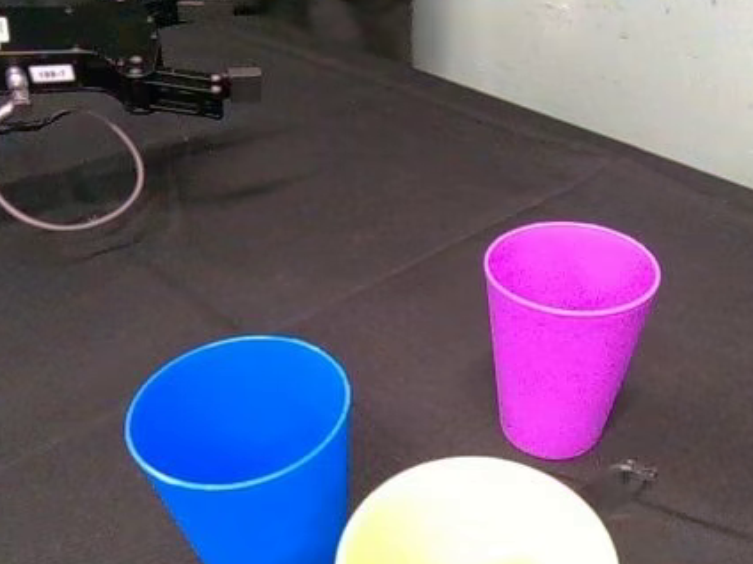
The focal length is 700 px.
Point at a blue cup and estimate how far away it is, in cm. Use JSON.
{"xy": [237, 431], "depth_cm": 24.1}
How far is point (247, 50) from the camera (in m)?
0.738
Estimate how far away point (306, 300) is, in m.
0.385
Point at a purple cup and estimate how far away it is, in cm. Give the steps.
Position in the image: (570, 286)
Endpoints: (572, 222), (572, 456)
Span in pixels = 456 - 222 = 234 px
Real span ~ 9.6 cm
Distance = focal length * real span / span in pixels = 700 * 9.6 / 234 = 28.7 cm
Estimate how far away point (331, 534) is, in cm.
21.9
